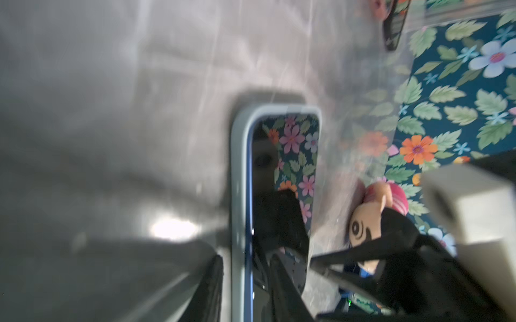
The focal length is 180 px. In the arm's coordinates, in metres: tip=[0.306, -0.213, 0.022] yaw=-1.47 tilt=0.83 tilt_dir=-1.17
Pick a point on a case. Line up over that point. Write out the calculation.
Case: at (237, 167)
Going straight down, the gripper lands at: (244, 265)
Offset right in the image ~ 0.001 m
Offset up in the image ~ 0.049 m
Image right, in the arm's axes = (cos(yaw), sin(yaw)) = (cos(-1.47), sin(-1.47)) = (0.101, -0.995)
Image up, in the arm's axes = (-sin(yaw), cos(yaw)) = (0.995, 0.101)
Move = offset right * image right + offset up * image up = 0.001 * (0.101, -0.995) + 0.049 * (0.995, 0.101) = (0.049, 0.004) m
Target = tip + move = (0.306, -0.213) + (0.049, 0.004) = (0.355, -0.209) m
Length of the move = sqrt(0.049**2 + 0.004**2) = 0.049 m
Already lined up (within 0.02 m)? 0.049 >= 0.02, so no
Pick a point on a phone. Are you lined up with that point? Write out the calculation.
Phone: at (285, 145)
Going straight down, the gripper lands at: (244, 265)
Offset right in the image ~ 0.040 m
Offset up in the image ~ 0.055 m
Image right, in the arm's axes = (cos(yaw), sin(yaw)) = (cos(-1.47), sin(-1.47)) = (0.101, -0.995)
Image up, in the arm's axes = (-sin(yaw), cos(yaw)) = (0.995, 0.101)
Move = offset right * image right + offset up * image up = 0.040 * (0.101, -0.995) + 0.055 * (0.995, 0.101) = (0.059, -0.034) m
Target = tip + move = (0.306, -0.213) + (0.059, -0.034) = (0.365, -0.247) m
Length of the move = sqrt(0.059**2 + (-0.034)**2) = 0.068 m
Lined up (within 0.02 m)? 0.068 >= 0.02, so no
